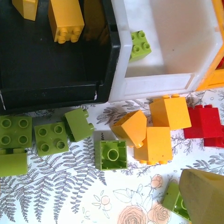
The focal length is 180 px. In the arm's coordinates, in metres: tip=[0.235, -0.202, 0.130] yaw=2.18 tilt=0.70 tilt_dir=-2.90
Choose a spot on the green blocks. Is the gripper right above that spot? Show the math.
Green blocks: at (51, 139)
Where the gripper would land: (58, 162)
Error right in the image ≈ -0.010 m
Error up in the image ≈ 0.025 m
Image right, in the arm's axes = (cos(yaw), sin(yaw)) = (cos(2.18), sin(2.18)) = (-0.572, 0.820)
Image up, in the arm's axes = (-sin(yaw), cos(yaw)) = (-0.820, -0.572)
Move = error right × image right + error up × image up = -0.010 × (-0.572, 0.820) + 0.025 × (-0.820, -0.572) = (-0.015, -0.022) m
New position = tip + move = (0.235, -0.202) + (-0.015, -0.022) = (0.220, -0.224) m
Distance to move = √((-0.015)² + (-0.022)²) = 0.027 m
Lined up (within 0.02 m)? 0.027 ≥ 0.02, so no
